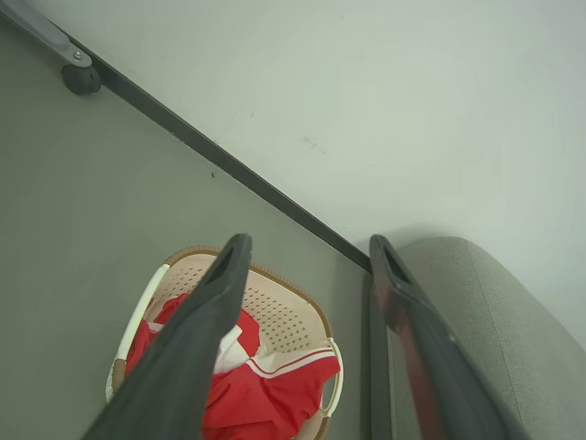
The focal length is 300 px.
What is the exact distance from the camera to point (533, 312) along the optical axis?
602mm

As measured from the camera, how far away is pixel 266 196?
757 millimetres

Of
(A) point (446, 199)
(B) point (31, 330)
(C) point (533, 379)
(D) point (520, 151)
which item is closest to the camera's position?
(B) point (31, 330)

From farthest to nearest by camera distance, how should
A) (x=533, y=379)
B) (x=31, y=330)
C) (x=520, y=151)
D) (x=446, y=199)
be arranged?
(x=446, y=199) → (x=520, y=151) → (x=533, y=379) → (x=31, y=330)

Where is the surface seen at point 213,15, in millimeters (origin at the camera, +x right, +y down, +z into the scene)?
(-135, -348, 515)

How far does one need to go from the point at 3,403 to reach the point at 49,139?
396 millimetres

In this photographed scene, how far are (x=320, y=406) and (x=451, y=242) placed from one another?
18.59 inches

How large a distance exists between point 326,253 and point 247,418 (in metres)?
0.497

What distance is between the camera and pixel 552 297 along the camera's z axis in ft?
2.712

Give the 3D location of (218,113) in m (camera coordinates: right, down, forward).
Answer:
(-0.155, -0.223, 0.635)

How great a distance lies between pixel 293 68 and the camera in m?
0.551

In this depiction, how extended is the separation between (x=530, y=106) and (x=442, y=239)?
32.1 cm

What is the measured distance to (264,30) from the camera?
0.518 m

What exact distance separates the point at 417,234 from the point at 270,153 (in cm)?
42.8

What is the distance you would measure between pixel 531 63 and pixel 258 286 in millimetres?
585

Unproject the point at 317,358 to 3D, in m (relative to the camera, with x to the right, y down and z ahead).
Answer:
(0.037, 0.206, 0.430)

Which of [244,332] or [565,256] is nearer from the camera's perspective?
[244,332]

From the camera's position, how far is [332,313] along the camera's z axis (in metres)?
0.716

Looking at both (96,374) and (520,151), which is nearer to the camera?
(96,374)

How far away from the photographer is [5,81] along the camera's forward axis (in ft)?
1.644

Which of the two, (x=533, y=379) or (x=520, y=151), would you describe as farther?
(x=520, y=151)

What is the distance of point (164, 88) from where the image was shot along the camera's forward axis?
2.034ft

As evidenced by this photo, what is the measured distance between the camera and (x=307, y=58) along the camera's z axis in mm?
536
